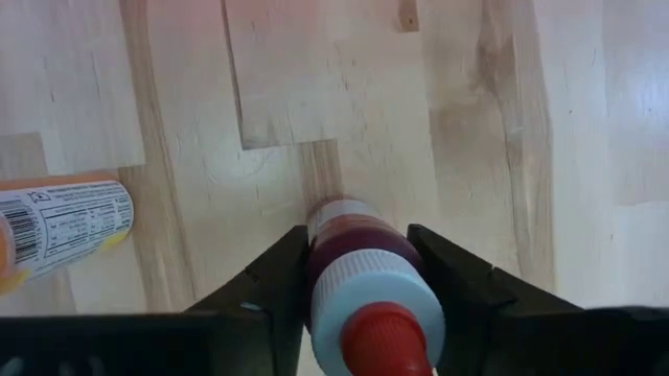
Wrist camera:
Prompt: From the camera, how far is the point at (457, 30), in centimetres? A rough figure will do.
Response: Around 15 centimetres.

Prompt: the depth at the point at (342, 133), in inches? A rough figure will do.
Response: Around 6 inches.

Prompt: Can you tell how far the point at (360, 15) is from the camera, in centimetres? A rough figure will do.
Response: Around 15 centimetres.

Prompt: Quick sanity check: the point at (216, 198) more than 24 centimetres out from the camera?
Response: No.

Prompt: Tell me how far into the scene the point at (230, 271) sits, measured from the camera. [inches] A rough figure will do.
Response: Around 6 inches.

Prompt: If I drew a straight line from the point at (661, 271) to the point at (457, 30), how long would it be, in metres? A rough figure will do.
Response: Around 0.16 metres.

